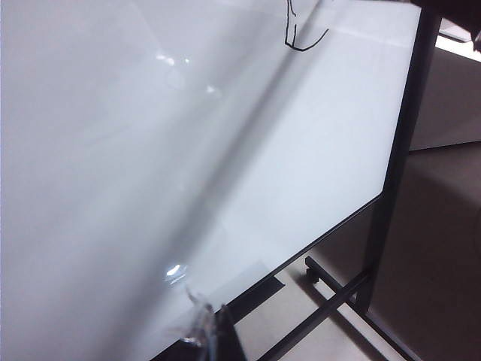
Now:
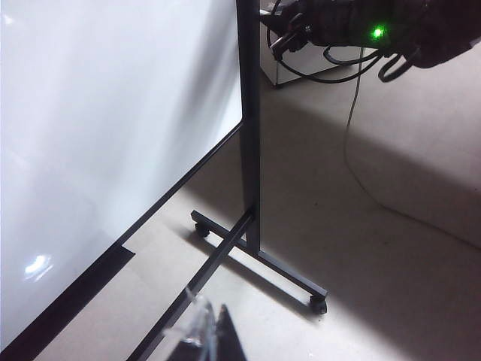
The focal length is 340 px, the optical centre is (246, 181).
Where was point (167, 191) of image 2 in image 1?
[312, 242]
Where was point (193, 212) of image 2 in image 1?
[307, 258]
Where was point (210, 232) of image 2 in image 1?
[320, 280]
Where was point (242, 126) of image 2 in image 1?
[380, 198]
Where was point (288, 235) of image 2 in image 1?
[398, 303]
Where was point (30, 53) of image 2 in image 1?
[271, 148]
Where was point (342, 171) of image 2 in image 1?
[467, 251]
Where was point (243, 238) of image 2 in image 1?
[354, 295]
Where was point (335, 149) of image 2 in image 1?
[463, 226]
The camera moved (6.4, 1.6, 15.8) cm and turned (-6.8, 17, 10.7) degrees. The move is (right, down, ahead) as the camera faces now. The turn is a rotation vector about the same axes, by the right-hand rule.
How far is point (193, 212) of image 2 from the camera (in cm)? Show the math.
Match in image 1: (307, 258)
Lens distortion: small
Without the rotation = (307, 258) rotated by (6.8, -17, -10.7) degrees = (215, 213)
Disparity in x = 215 − 193 = 22 px
Pixels from centre = 215 − 246 = -31 px
Depth = (focal length × move right − pixels from centre × move ahead) / disparity = (340 × 6.4 − (-31) × 15.8) / 22 = (2176 − (-489.8)) / 22 = 2665.8 / 22 = 121.2 cm
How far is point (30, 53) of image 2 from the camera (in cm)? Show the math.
Match in image 1: (271, 148)
Lens distortion: small
Without the rotation = (271, 148) rotated by (6.8, -17, -10.7) degrees = (158, 111)
Disparity in x = 158 − 30 = 128 px
Pixels from centre = 158 − 246 = -88 px
Depth = (focal length × move right − pixels from centre × move ahead) / disparity = (340 × 6.4 − (-88) × 15.8) / 128 = (2176 − (-1390.4)) / 128 = 3566.4 / 128 = 27.9 cm
